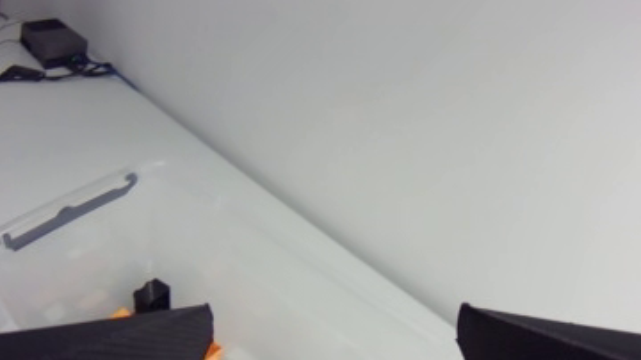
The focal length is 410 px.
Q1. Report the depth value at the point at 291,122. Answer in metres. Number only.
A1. 0.596

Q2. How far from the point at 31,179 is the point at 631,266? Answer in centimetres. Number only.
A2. 79.4

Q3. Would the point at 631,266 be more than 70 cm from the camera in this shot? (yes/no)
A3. no

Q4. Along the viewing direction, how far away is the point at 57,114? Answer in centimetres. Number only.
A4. 62.2

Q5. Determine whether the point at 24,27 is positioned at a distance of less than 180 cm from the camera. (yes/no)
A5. yes

